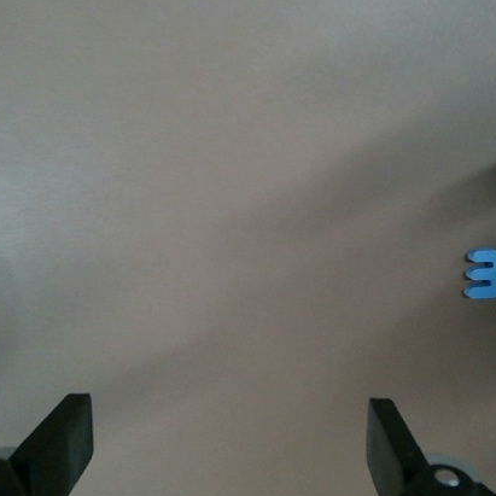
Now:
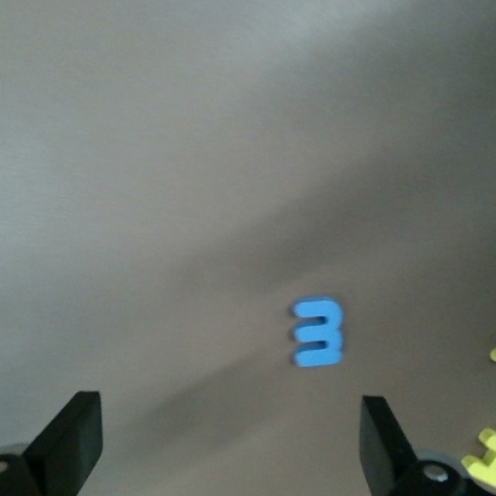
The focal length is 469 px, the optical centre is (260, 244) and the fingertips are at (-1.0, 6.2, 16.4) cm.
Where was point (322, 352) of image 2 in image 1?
[486, 289]
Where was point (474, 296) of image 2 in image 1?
out of view
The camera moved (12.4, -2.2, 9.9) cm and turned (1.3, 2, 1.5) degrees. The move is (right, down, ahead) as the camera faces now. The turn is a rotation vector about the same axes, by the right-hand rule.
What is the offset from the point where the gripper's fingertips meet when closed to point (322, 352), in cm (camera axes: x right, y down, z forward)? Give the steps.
Match in image 1: (486, 289)
Lens distortion: small
Corrected for the turn = (486, 289) rotated by (-1.3, -2, -1.5) degrees = (468, 293)
Parallax in x = 468 - 322 = 146 px
Pixels from centre = 468 - 260 = 208 px
Depth = (focal length * move right - pixels from centre * move ahead) / parallax = (469 * 12.4 - 208 * 9.9) / 146 = (5815.6 - 2059.2) / 146 = 3756.4 / 146 = 25.7 cm
Right of the camera = (x - centre x) * depth / focal length = (322 - 260) * 25.7 / 469 = 3.4 cm
Down from the camera = (y - centre y) * depth / focal length = (352 - 244) * 25.7 / 469 = 5.9 cm
Offset = (right, down, depth) - fingertips = (3.4, 5.9, 25.7) - (-1.0, 6.2, 16.4) = (4.4, -0.3, 9.3) cm
Between the fingers? no
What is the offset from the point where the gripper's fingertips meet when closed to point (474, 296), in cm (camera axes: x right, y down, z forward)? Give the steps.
Match in image 1: out of view, so can't triangulate
Depth ~ 26.3 cm
Right of the camera = (x - centre x) * depth / focal length = (474 - 260) * 26.3 / 469 = 12.0 cm
Down from the camera = (y - centre y) * depth / focal length = (296 - 244) * 26.3 / 469 = 2.9 cm
Offset = (right, down, depth) - fingertips = (12.0, 2.9, 26.3) - (-1.0, 6.2, 16.4) = (13.0, -3.3, 9.9) cm
Between the fingers? no
